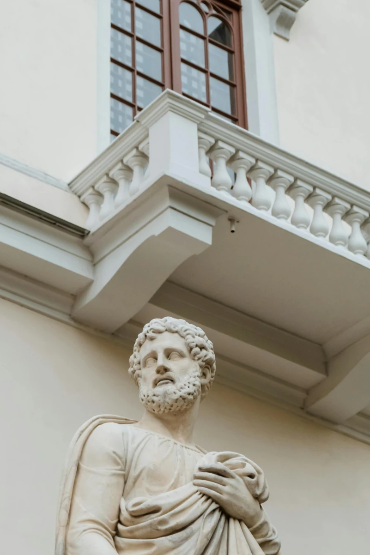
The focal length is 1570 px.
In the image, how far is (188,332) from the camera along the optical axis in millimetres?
6413

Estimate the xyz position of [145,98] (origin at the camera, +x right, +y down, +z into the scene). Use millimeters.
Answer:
(-321, -1444, 12726)

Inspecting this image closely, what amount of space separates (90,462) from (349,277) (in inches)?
210

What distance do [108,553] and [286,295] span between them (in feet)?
19.1

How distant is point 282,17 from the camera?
13.9 metres

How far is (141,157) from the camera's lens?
1050 cm

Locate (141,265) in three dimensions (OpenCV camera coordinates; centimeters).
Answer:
(-29, -8, 1034)

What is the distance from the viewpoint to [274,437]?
11.3 metres

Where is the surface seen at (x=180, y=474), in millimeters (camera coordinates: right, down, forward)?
(-15, 752, 5946)

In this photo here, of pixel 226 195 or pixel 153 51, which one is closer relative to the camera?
pixel 226 195

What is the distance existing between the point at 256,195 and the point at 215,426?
166 centimetres

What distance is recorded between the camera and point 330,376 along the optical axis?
11.5 m

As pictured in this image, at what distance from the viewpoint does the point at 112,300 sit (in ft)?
34.5

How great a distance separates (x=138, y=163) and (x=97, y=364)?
1389 millimetres

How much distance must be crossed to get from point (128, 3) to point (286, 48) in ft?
5.03

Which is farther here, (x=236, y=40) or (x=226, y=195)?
(x=236, y=40)

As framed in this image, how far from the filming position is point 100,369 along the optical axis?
34.8ft

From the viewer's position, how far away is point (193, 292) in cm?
1111

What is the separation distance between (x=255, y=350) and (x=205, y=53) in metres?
3.35

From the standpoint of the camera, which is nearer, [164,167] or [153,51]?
[164,167]

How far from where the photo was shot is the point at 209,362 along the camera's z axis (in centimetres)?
647
